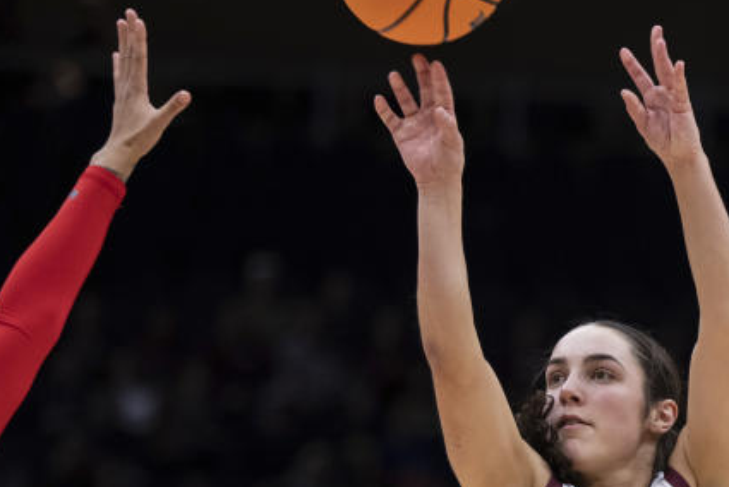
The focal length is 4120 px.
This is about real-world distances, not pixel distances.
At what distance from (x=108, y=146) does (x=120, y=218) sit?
21.5m

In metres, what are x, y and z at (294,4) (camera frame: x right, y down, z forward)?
(-0.74, -2.50, 43.31)

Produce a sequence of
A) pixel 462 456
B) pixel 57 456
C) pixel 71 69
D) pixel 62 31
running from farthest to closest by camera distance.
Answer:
pixel 62 31 → pixel 71 69 → pixel 57 456 → pixel 462 456

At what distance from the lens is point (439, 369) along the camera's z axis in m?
8.83

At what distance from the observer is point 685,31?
45.9 m

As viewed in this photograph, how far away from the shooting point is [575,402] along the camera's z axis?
923cm

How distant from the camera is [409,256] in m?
32.1

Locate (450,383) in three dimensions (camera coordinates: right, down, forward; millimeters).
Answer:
(183, 298, 8798)

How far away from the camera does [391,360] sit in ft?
98.0

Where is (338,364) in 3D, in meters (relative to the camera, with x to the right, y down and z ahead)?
(-0.19, 0.88, 30.03)

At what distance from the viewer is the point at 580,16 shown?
44979 millimetres

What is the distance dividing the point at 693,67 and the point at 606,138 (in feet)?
34.3

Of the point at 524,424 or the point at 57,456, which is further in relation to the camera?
the point at 57,456

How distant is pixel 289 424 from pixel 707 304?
1950 centimetres

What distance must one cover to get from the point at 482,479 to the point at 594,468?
1.34 feet

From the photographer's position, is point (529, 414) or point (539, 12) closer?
point (529, 414)

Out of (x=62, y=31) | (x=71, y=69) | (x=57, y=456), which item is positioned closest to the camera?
(x=57, y=456)

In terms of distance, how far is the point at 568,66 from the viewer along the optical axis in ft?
148

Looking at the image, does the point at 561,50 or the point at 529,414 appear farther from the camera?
the point at 561,50

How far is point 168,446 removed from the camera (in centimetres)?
2803

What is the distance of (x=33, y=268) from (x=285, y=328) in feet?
70.7

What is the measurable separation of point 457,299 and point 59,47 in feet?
89.1

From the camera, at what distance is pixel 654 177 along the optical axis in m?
33.4
